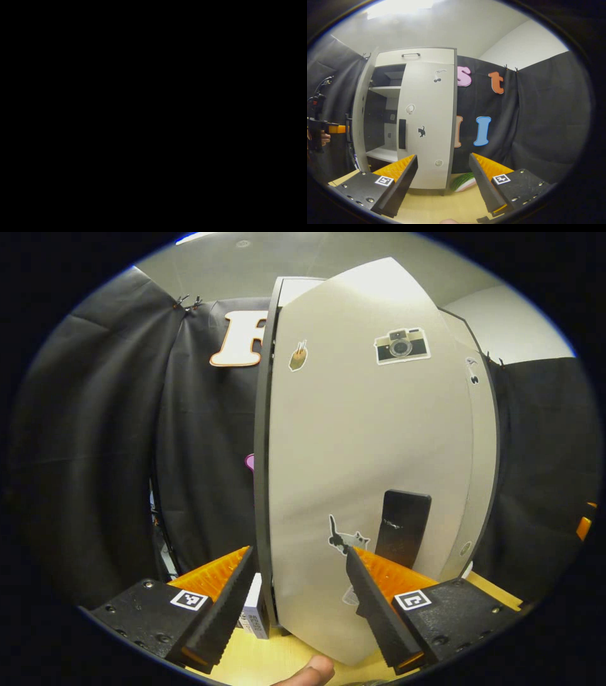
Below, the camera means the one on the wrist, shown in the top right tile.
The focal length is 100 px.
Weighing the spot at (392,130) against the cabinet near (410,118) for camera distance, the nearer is the cabinet near (410,118).
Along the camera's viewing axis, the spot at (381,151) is 18.6 in out.
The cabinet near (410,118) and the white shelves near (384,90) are 10.8 in apart.
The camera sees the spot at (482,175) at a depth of 3.5 in.
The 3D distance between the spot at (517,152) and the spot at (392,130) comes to 50.0 in.
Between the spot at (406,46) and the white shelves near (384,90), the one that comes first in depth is the white shelves near (384,90).
